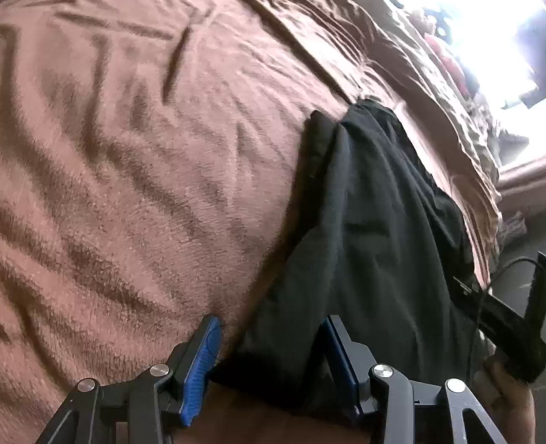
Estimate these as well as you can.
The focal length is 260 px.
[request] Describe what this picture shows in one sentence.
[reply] A dark, loosely folded piece of fabric lies on a rumpled brownish-pink blanket, with black and blue gripper fingers reaching in from the bottom edge.
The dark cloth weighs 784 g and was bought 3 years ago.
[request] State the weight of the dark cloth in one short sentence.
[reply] The dark cloth weighs 784 g.
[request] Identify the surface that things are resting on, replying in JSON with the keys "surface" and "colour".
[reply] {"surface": "rumpled blanket", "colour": "brownish pink"}
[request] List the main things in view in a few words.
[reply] Dark folded cloth, brownish-pink blanket, gripper fingers
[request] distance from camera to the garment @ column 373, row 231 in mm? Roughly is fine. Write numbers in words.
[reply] one hundred sixty-two millimetres
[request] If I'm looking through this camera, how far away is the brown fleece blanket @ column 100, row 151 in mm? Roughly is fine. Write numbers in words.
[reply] one hundred two millimetres
